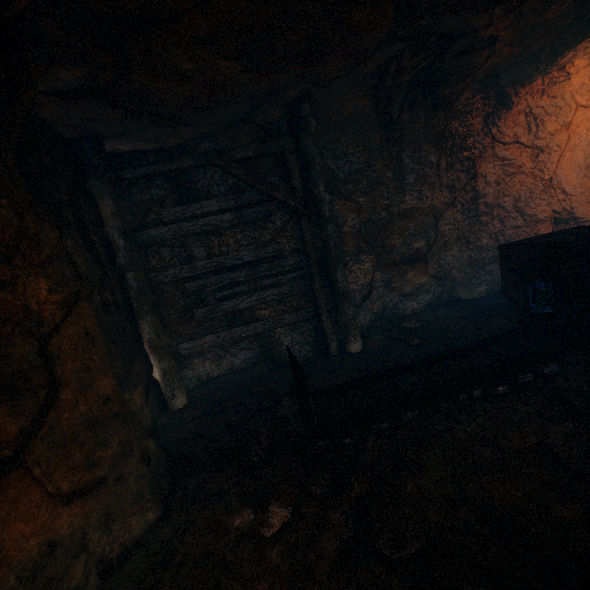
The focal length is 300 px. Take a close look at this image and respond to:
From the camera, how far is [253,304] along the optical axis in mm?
5492

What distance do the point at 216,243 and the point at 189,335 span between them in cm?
195

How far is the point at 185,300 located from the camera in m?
5.61

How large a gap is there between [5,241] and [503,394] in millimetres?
5236

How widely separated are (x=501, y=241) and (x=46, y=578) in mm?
8892

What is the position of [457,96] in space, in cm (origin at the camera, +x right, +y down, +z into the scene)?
(302, -369, 547)

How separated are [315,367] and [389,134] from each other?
4485 mm

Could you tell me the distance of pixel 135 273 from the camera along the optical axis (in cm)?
480

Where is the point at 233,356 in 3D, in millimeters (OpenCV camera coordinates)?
(-1293, 1293, 6223)

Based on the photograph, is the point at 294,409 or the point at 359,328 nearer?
the point at 294,409

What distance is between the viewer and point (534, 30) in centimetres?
443

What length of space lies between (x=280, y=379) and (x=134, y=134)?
467 centimetres

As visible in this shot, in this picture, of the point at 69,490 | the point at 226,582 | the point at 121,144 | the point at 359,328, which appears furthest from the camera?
the point at 359,328

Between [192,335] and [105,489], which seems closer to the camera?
[105,489]

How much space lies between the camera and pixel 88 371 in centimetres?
297

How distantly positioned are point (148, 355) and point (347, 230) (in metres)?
4.46

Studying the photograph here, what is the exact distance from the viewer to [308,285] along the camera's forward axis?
5.65 metres

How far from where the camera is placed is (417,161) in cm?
601

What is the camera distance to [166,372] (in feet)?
16.7

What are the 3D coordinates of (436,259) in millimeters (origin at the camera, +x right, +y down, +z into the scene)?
(3352, -841, 6988)

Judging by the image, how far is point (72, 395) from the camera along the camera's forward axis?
2.71 meters

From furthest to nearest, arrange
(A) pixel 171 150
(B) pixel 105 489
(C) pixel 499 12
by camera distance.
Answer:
(A) pixel 171 150 > (C) pixel 499 12 > (B) pixel 105 489

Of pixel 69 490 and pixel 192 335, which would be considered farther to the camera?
pixel 192 335
